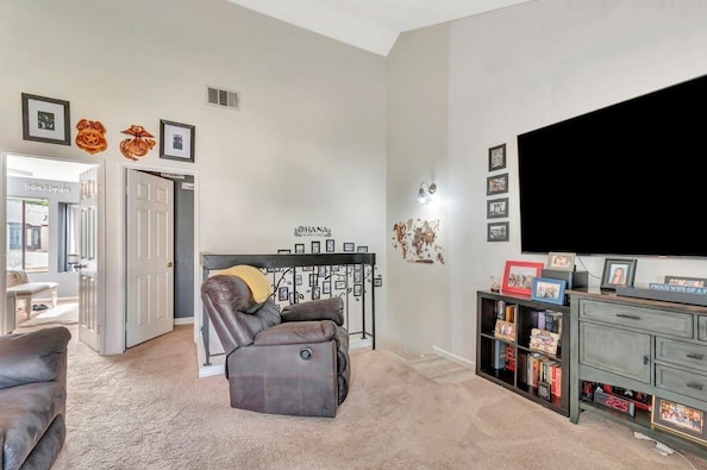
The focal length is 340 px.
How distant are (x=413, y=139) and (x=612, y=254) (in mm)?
2750

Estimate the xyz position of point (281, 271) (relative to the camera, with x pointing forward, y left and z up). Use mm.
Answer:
(4364, 915, -471)

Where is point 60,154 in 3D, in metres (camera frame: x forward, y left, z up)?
(3.35, 2.85, 0.79)

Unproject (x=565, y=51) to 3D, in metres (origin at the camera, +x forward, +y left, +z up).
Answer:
(2.63, -1.70, 1.47)

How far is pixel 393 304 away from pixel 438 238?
1.43 metres

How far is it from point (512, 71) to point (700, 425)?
2.85m

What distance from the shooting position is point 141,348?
3838 mm

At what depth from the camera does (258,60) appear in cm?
424

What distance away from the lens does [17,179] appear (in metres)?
6.70

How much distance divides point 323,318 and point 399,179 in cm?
258

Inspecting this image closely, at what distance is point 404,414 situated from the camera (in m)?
2.30

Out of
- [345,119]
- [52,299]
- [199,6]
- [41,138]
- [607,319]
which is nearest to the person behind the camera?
[607,319]

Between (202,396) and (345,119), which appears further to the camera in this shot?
(345,119)

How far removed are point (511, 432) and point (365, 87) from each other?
14.9ft

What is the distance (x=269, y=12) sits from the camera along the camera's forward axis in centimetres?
424

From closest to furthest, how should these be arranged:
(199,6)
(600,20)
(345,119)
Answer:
(600,20)
(199,6)
(345,119)

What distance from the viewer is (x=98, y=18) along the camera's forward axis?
137 inches

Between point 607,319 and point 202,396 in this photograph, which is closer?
point 607,319

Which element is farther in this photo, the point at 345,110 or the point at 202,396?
the point at 345,110

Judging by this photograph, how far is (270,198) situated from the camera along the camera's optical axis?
4305 mm

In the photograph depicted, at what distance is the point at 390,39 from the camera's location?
4.87m

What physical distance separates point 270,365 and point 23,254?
7.56 meters

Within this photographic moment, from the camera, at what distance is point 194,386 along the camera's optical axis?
282 centimetres
